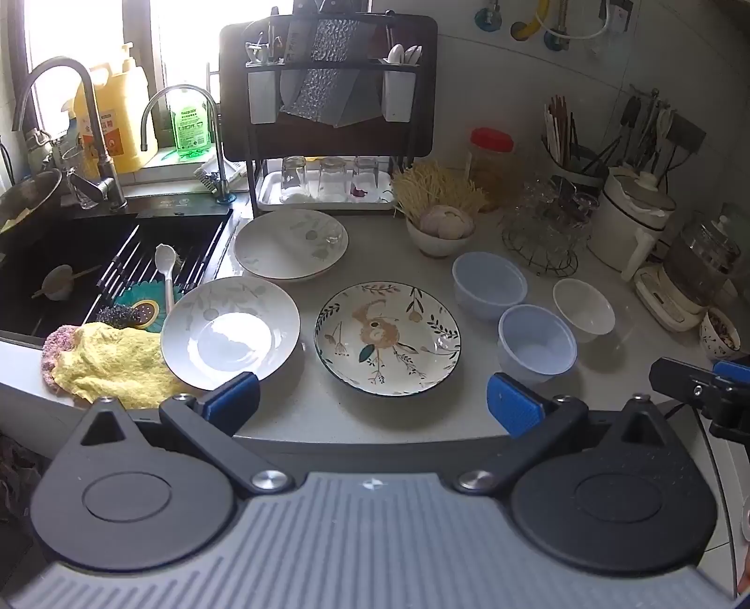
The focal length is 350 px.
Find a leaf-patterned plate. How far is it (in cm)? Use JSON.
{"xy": [384, 337], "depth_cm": 45.6}
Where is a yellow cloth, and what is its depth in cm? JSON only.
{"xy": [123, 364], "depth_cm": 36.8}
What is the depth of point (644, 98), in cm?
54.1
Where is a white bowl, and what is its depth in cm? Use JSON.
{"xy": [431, 246], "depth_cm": 54.5}
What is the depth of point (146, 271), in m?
0.625
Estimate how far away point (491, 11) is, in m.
0.482
